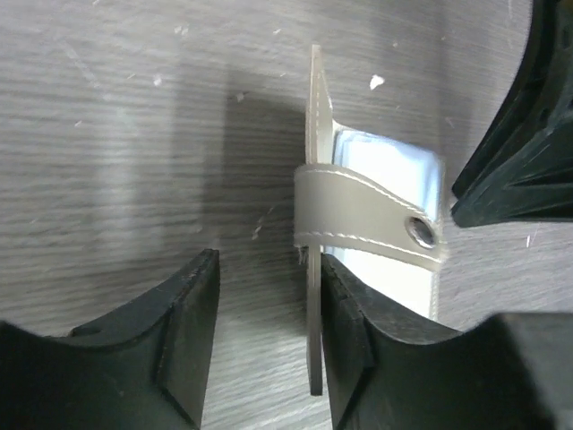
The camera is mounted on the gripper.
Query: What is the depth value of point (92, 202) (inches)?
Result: 5.2 in
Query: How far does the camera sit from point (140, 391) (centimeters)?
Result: 6.3 cm
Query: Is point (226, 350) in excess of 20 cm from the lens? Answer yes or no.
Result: No
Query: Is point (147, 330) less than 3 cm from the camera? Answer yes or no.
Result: No
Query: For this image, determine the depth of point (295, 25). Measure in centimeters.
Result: 17.8 cm
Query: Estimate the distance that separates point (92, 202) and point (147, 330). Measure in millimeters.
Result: 75 mm
